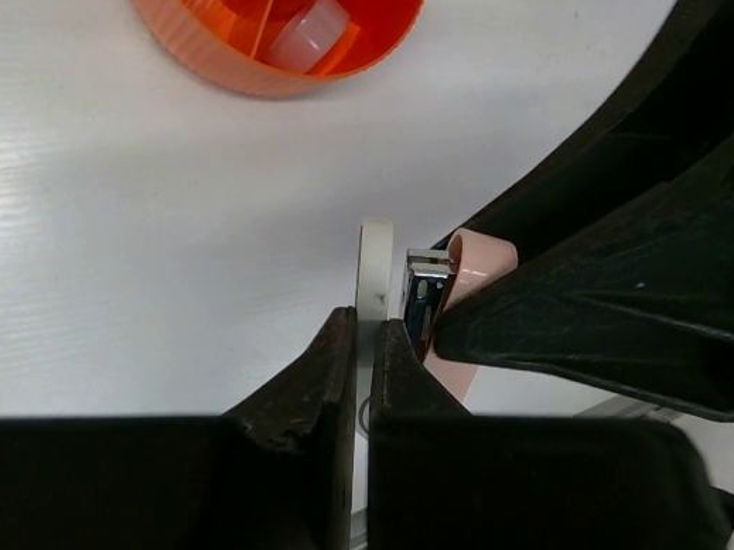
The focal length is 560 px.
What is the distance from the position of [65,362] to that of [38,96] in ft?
0.47

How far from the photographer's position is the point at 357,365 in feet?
0.37

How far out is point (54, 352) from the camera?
1.030 ft

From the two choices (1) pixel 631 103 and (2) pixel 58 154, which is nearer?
(1) pixel 631 103

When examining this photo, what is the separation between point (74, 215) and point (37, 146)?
40 millimetres

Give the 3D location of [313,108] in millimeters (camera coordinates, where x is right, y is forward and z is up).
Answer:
(-35, 366, 110)

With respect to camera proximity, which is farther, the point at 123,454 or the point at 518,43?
the point at 518,43

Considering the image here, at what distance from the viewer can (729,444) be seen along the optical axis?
671 millimetres

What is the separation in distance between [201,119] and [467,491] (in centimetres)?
33.7

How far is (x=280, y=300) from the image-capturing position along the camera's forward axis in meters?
0.37

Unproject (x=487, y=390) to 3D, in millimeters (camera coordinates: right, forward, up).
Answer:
(103, 475, -99)

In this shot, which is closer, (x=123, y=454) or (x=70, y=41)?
(x=123, y=454)

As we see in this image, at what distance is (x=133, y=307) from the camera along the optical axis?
331mm

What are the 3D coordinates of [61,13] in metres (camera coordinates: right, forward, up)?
(-0.160, 0.293, 0.137)

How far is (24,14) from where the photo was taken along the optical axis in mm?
286

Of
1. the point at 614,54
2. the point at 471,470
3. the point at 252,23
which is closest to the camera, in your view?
the point at 471,470

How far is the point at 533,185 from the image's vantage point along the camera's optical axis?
15.4 cm

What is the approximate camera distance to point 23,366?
0.31 metres

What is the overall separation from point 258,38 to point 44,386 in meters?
0.22

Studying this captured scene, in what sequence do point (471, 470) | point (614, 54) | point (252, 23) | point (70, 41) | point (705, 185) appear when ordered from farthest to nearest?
point (614, 54)
point (70, 41)
point (252, 23)
point (705, 185)
point (471, 470)

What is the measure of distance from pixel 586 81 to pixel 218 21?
0.33m

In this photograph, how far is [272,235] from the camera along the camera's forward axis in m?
0.36

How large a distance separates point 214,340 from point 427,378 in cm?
28.2
